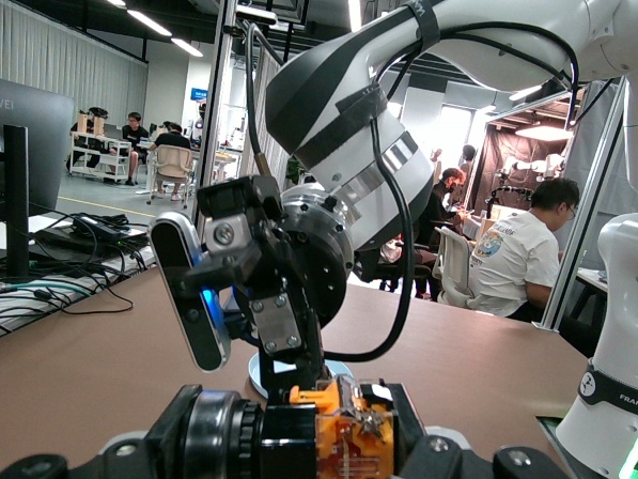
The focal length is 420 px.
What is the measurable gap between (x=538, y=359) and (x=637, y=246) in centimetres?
55.7

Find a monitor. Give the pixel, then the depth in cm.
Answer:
(19, 154), 87.7 cm

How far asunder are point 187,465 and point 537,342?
1285 mm

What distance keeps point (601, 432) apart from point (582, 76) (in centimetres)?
52.0

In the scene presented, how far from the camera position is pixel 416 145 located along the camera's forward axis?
0.369 m

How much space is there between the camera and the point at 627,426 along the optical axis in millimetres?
594

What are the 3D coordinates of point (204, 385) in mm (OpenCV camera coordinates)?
(-185, 236, 666)

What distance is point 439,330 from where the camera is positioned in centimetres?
112.2

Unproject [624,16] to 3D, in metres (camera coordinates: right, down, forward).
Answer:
(0.304, -0.221, 0.411)

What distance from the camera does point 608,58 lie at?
44.2 cm

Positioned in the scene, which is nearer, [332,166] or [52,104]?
[332,166]

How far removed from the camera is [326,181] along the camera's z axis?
0.365 metres

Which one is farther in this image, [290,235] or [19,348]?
[19,348]

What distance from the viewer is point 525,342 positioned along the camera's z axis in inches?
46.02

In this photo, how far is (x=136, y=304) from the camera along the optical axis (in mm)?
919

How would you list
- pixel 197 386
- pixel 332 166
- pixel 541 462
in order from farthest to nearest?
pixel 332 166, pixel 197 386, pixel 541 462

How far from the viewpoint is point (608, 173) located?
1.182m

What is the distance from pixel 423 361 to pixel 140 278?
737 mm
